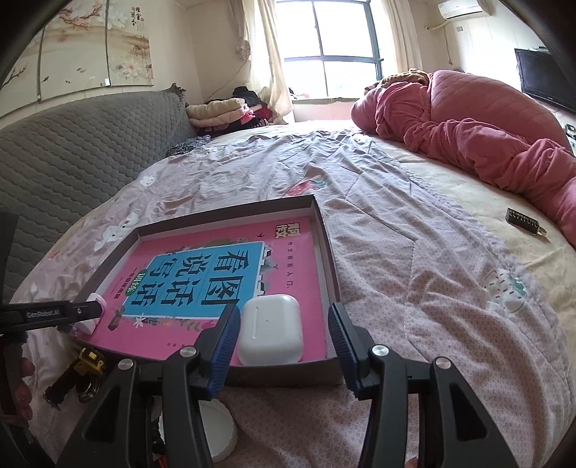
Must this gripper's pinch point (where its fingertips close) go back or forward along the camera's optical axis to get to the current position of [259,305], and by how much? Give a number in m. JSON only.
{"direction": "forward", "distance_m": 0.028}

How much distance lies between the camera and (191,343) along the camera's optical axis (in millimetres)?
159

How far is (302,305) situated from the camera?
0.586ft

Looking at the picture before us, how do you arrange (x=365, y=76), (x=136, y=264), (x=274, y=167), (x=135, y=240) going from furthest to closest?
(x=365, y=76) > (x=274, y=167) > (x=135, y=240) > (x=136, y=264)

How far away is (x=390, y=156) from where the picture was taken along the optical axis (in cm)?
49.9

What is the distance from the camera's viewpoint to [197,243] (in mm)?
293

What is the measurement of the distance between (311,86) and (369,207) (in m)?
3.434

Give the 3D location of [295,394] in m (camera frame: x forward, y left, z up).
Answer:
(0.121, -0.006, -0.092)

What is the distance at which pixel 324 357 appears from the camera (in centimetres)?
13.7

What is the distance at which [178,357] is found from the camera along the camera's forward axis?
0.068 m

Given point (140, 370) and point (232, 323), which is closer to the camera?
point (140, 370)

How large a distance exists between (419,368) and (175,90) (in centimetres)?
220.6

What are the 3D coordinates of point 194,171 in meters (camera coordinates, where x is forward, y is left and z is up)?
(0.628, 0.289, 0.255)

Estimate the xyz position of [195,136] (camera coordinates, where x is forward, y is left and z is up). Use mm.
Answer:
(1619, 785, 1002)

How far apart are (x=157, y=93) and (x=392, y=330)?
1.942m

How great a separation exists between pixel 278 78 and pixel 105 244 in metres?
2.577

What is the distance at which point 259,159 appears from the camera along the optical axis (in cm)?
59.9

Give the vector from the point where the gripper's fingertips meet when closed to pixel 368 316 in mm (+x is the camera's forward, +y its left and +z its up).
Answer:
(23, -61, -12)

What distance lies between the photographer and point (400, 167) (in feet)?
1.460

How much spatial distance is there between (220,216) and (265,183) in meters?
0.170

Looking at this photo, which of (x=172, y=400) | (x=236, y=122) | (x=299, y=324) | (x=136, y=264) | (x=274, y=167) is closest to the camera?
(x=172, y=400)

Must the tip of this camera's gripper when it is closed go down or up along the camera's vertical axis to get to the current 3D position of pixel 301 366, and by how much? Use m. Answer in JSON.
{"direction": "down", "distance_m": 0.024}

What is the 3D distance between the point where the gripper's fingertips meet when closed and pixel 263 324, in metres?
0.024

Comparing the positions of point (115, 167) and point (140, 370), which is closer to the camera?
point (140, 370)

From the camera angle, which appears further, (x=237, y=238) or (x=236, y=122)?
(x=236, y=122)

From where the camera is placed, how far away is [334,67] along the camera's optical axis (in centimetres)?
245.4

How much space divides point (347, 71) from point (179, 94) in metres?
2.610
